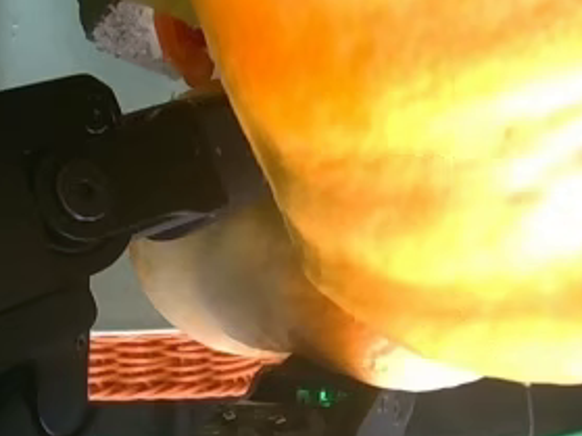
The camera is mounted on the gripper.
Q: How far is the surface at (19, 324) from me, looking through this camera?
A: 3.1 inches
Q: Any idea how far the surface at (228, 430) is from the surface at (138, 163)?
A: 1.7 inches
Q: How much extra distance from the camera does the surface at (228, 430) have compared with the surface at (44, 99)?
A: 1.1 inches
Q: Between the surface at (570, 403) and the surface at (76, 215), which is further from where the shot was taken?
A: The surface at (570, 403)
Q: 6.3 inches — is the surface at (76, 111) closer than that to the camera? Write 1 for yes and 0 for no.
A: 1
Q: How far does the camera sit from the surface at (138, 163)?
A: 3.5 inches
